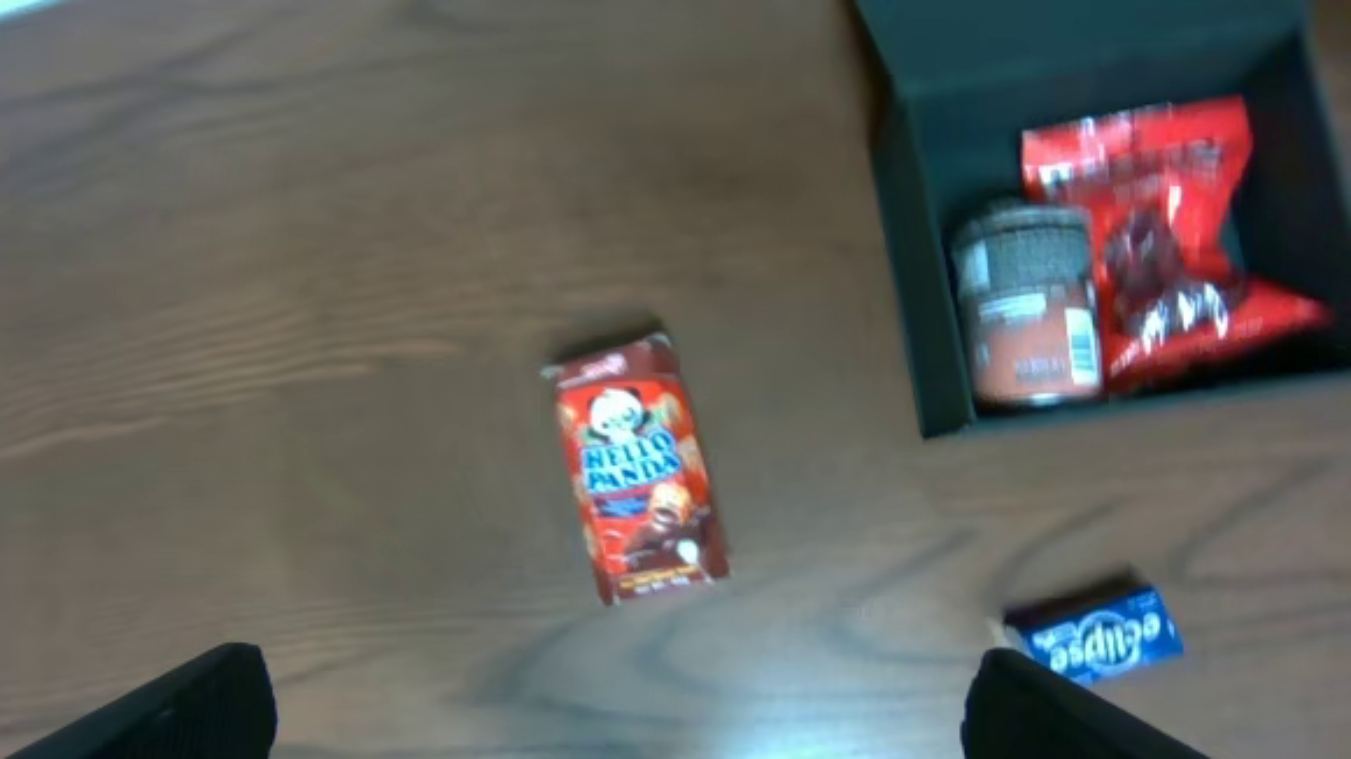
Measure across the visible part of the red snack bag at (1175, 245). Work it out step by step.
Physical size ≈ 15.0 cm
Edges: (1123, 113), (1221, 360)
Apparent size = √((1221 − 1123)² + (360 − 113)²) = 266 px
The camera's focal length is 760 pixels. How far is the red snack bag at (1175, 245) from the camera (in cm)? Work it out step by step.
Distance = focal length × physical size ÷ apparent size = 760 × 15.0 ÷ 266 = 42.9 cm
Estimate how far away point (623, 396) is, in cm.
43.8
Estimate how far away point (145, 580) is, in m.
0.516
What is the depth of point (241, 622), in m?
0.502
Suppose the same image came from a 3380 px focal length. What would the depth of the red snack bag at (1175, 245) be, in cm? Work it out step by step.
Distance = focal length × physical size ÷ apparent size = 3380 × 15.0 ÷ 266 = 190.6 cm
